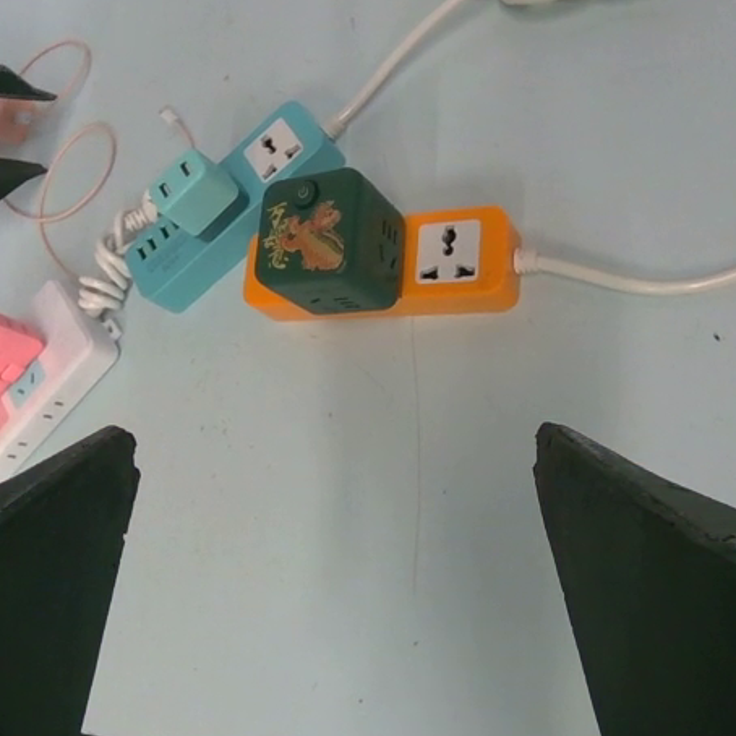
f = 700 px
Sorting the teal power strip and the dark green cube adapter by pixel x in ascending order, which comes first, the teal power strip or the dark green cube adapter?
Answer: the teal power strip
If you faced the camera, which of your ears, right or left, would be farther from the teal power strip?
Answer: left
